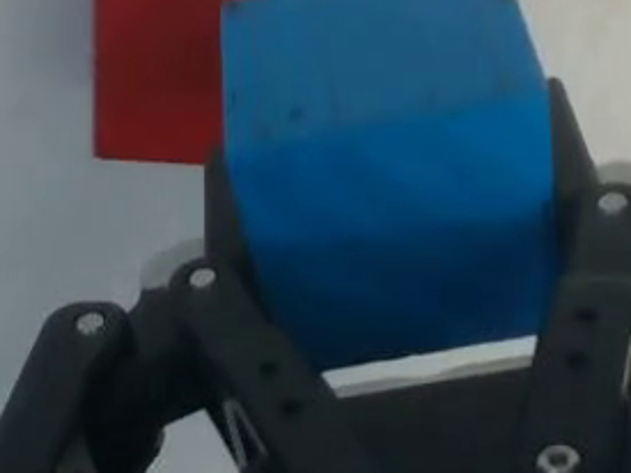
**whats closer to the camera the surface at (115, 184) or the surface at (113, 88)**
the surface at (113, 88)

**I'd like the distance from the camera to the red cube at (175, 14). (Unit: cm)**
31.0 centimetres

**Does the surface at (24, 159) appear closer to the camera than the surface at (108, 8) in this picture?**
no

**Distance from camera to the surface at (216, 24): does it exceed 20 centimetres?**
yes

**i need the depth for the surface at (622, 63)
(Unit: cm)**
38.0 centimetres

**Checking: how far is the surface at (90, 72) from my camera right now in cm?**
37.6 centimetres

